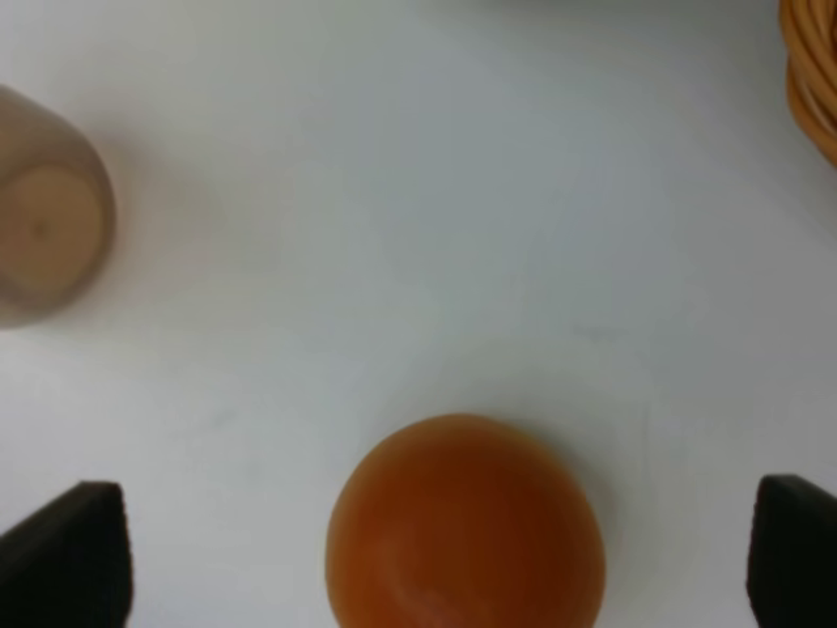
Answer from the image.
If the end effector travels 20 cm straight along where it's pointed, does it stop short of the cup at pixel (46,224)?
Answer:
No.
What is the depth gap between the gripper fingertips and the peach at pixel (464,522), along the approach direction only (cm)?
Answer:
4.3 cm.
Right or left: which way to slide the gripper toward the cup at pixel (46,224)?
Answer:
Left.
